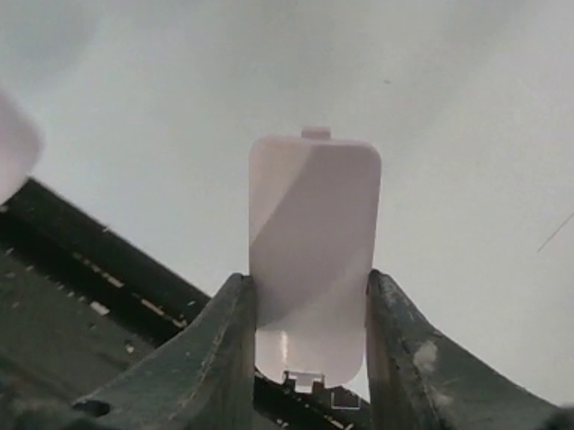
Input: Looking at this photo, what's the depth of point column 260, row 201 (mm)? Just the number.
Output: 138
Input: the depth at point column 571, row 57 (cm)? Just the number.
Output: 22.3
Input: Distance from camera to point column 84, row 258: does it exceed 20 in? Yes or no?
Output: No
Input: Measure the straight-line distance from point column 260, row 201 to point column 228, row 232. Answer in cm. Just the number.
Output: 11.9
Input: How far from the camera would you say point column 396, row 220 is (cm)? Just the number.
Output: 24.6
